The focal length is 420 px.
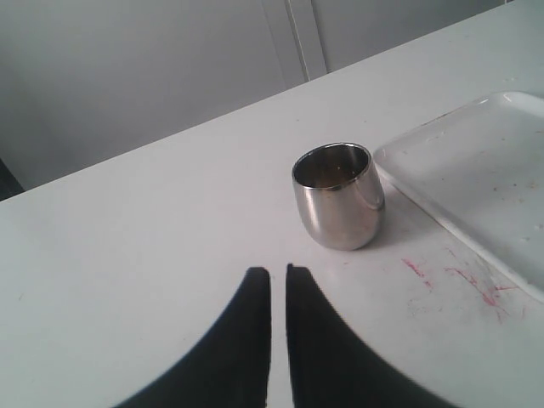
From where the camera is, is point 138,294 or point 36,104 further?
point 36,104

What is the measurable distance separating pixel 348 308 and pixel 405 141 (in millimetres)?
248

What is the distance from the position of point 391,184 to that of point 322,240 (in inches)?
4.63

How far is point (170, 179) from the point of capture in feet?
2.105

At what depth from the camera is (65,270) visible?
1.785ft

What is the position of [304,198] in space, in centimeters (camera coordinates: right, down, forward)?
(3.2, 1.2, 38.6)

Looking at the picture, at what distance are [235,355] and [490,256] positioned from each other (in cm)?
37.1

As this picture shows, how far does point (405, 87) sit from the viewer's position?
660mm

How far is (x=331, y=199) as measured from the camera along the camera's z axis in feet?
1.219

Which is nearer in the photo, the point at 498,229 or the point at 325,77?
the point at 498,229

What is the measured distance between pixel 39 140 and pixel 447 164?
919 millimetres

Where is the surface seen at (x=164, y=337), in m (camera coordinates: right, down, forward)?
(-0.106, 0.152, 0.423)

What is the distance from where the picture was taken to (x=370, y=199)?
38.3 centimetres

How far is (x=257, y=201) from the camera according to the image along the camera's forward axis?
53.5cm

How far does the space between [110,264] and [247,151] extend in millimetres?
251

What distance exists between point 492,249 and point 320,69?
742 mm

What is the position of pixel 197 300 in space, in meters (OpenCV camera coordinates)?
(-0.076, 0.121, 0.441)

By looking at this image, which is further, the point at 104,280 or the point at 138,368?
the point at 104,280

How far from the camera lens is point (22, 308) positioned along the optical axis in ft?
1.675

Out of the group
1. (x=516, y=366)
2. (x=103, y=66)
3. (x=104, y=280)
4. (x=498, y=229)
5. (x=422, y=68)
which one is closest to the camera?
(x=516, y=366)

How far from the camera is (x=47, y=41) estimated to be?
0.869m

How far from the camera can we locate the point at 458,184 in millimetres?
455

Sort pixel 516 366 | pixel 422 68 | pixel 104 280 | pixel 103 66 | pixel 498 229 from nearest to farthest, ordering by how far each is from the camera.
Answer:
pixel 516 366
pixel 498 229
pixel 104 280
pixel 422 68
pixel 103 66
